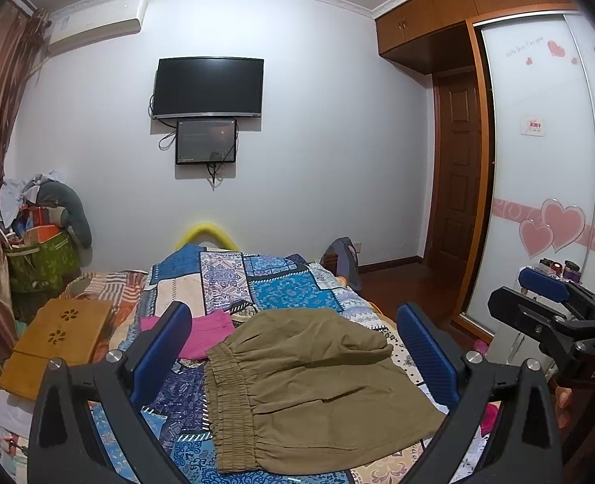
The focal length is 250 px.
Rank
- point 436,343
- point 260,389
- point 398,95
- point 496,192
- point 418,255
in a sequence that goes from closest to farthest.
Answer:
point 436,343 < point 260,389 < point 496,192 < point 398,95 < point 418,255

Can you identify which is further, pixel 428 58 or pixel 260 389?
pixel 428 58

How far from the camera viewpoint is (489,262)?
1.135m

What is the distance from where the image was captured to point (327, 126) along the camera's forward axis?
172.7 centimetres

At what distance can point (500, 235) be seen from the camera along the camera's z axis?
1054 mm

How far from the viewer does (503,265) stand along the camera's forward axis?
1.036 metres

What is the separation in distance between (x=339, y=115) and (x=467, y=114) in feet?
3.983

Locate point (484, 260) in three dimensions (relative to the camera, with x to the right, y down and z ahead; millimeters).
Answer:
(1124, 124, 1171)

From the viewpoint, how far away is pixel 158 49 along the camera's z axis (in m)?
1.107

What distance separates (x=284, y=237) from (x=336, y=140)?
33.61 inches

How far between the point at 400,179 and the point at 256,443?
229.3 cm

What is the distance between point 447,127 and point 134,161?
2648mm

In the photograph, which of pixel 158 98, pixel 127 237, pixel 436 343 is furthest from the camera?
pixel 127 237

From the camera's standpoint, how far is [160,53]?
3.691 ft

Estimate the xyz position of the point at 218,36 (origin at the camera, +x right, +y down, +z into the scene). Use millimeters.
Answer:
(-556, -1441, 1228)

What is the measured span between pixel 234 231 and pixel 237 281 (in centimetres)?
92.6

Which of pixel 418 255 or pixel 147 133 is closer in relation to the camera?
pixel 147 133

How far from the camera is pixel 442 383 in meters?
0.066

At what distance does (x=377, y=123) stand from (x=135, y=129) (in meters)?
1.883

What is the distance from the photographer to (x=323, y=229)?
6.420 ft

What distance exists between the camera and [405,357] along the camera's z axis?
0.481 m

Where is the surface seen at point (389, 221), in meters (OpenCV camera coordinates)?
(0.862, -0.188, 2.199)

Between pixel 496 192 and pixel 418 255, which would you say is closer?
pixel 496 192
